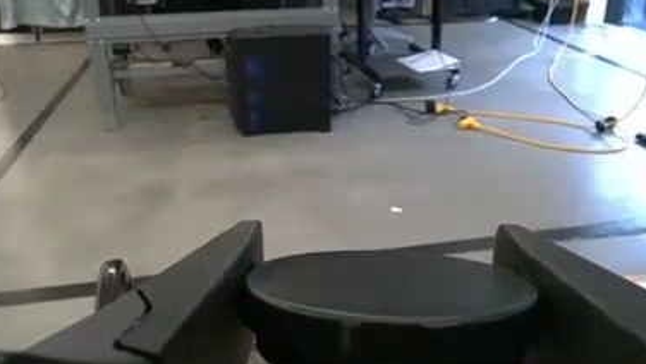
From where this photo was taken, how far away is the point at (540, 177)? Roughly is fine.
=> It's about 2.3 m away.
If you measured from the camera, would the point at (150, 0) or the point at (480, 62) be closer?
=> Closer: the point at (150, 0)
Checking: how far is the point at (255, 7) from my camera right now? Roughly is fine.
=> That's 2.8 m.
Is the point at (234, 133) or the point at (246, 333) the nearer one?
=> The nearer one is the point at (246, 333).
